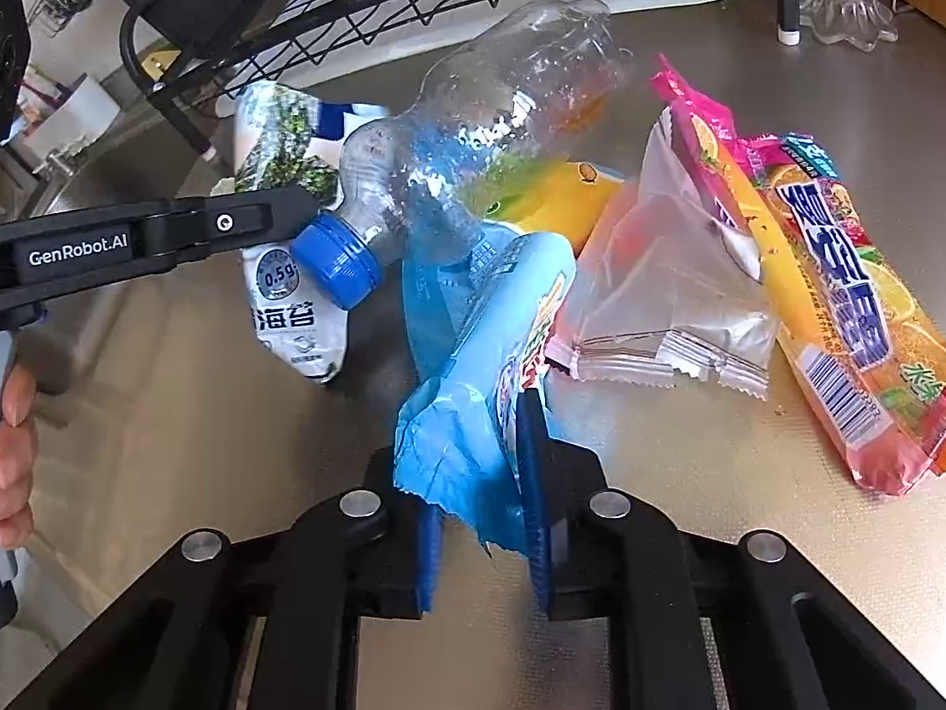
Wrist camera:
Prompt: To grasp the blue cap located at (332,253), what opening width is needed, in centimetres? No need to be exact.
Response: approximately 2 cm

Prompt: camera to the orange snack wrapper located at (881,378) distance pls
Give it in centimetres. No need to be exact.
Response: approximately 11 cm

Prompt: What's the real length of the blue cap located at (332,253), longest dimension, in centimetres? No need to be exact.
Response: approximately 3 cm

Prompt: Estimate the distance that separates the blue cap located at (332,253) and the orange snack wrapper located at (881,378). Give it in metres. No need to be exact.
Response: approximately 0.16 m

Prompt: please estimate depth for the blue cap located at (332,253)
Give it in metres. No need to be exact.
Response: approximately 0.15 m

